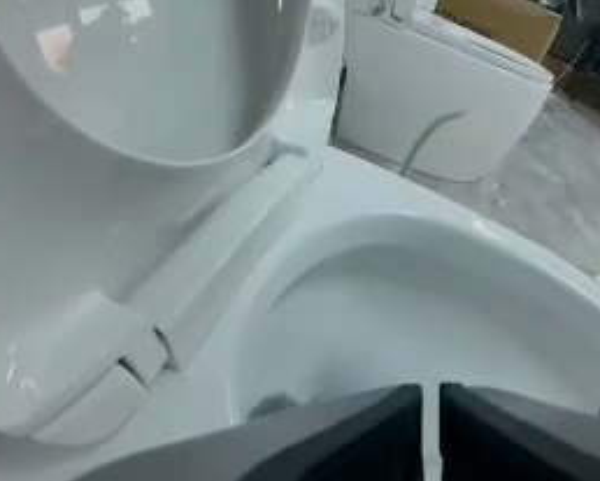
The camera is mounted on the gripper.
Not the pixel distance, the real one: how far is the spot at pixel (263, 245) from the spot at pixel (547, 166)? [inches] 68 in
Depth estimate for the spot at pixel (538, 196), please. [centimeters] 118 cm
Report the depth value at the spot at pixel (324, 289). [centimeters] 38 cm
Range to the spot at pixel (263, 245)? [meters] 0.25 m
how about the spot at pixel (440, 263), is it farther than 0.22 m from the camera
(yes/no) Yes
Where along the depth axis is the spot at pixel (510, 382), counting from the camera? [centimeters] 34 cm
